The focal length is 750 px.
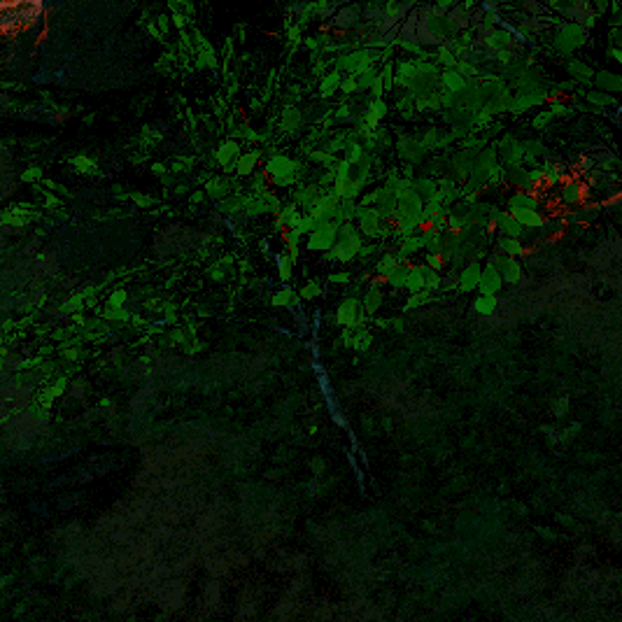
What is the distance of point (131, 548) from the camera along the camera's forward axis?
8830 mm

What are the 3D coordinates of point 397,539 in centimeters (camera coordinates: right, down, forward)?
(95, 249, 784)

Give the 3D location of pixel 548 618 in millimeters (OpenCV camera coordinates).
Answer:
(2176, 2836, 6307)

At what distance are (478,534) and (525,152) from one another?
512cm

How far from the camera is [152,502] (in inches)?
374

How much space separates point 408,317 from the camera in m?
12.0

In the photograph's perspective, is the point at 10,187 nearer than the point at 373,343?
No

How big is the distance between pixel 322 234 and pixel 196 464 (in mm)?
6818

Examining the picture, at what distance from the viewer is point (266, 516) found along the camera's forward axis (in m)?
8.83

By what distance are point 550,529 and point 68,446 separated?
5.97m

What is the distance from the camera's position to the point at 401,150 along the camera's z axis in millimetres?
3716

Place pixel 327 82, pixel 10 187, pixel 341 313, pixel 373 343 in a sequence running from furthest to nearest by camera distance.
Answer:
pixel 10 187 → pixel 373 343 → pixel 341 313 → pixel 327 82

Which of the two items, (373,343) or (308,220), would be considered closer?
(308,220)

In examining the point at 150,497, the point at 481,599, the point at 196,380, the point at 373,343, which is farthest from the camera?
the point at 196,380

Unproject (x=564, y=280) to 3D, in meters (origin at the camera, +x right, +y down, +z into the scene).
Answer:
(4.04, -0.47, 11.34)

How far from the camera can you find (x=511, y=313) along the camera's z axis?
432 inches

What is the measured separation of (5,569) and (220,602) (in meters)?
2.45

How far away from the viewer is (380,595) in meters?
7.29

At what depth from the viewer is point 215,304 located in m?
14.9

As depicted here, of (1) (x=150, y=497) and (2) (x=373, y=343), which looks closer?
(1) (x=150, y=497)

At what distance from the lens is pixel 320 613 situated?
7.41 metres

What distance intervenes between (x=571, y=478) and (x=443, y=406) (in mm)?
2174

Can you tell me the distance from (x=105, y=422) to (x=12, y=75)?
9.01 meters
